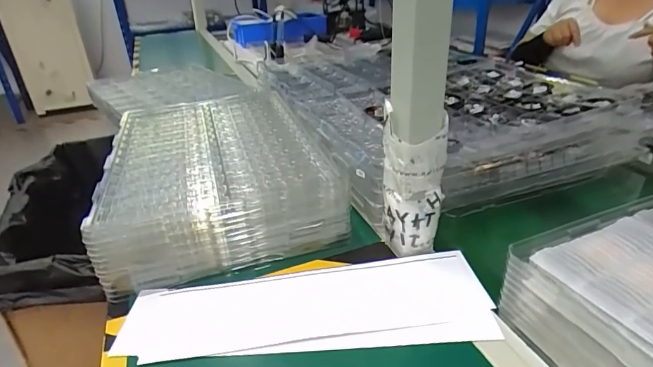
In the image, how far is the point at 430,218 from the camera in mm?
435

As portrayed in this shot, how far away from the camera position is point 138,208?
43.6 centimetres

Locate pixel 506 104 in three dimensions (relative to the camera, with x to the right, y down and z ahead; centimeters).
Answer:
(28.9, -12.7, 66.4)

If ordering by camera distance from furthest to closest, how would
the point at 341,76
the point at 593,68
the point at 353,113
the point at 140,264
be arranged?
the point at 593,68 → the point at 341,76 → the point at 353,113 → the point at 140,264

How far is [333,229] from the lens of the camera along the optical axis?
457 millimetres

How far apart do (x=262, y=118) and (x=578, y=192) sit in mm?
486

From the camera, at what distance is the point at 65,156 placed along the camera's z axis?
3.589 feet

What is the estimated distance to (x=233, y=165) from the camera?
0.507 metres

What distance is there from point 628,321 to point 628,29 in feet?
3.368

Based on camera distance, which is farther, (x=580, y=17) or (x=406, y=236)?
(x=580, y=17)

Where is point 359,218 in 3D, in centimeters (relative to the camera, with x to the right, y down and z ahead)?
(4.1, 4.4, 51.7)

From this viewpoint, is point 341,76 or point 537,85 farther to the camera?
point 341,76

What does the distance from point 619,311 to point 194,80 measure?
3.626 feet

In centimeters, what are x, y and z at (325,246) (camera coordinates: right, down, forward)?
(-0.1, 7.1, 46.4)

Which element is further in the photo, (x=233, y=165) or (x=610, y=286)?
(x=233, y=165)

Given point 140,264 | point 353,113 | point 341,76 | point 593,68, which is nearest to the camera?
point 140,264

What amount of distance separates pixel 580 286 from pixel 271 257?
11.44 inches

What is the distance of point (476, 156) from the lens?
0.519 m

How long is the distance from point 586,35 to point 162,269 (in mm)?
1277

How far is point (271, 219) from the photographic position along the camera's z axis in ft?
1.441

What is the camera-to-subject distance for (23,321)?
0.735m

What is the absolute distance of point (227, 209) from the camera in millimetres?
424

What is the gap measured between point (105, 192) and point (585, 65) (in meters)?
1.228
